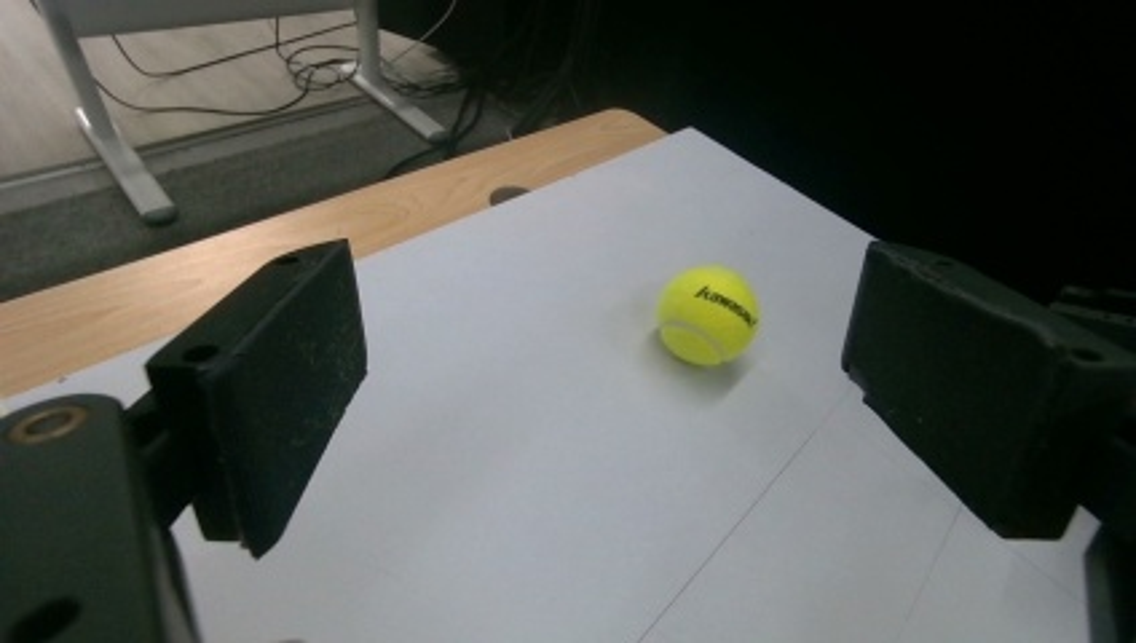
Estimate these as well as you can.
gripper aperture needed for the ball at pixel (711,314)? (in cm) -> Something like 6.4 cm.
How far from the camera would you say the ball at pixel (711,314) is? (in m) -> 0.362 m.
